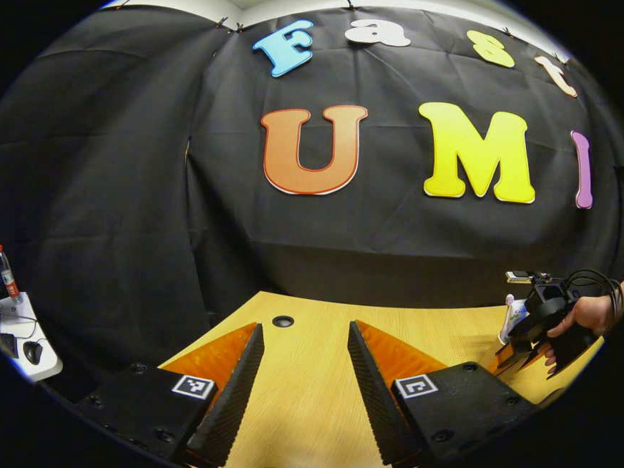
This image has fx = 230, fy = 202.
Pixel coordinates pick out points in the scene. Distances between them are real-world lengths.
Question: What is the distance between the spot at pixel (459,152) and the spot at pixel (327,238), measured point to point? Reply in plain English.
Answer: Around 17 in, point to point.

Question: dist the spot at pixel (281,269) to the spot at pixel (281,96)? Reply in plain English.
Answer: About 23 in apart.

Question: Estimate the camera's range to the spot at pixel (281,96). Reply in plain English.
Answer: 22 in.

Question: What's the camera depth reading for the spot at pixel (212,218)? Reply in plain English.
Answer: 24 in, roughly.

